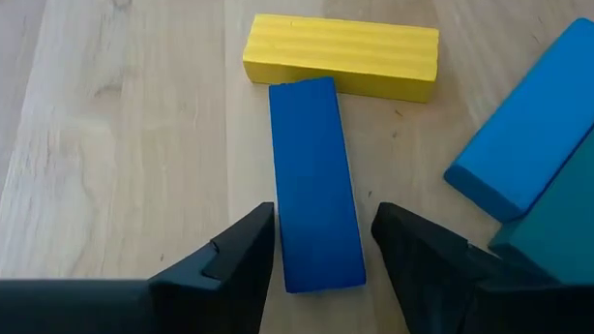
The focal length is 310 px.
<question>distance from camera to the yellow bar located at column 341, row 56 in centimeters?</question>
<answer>10 centimetres.</answer>
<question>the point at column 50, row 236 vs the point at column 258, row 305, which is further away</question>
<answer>The point at column 50, row 236.</answer>
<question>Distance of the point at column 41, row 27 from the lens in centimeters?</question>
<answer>14 centimetres.</answer>
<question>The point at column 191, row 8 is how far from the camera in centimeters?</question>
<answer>13 centimetres.</answer>
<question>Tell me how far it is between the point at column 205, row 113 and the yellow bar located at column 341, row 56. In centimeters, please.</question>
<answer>5 centimetres.</answer>
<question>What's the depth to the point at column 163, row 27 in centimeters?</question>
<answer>13 centimetres.</answer>
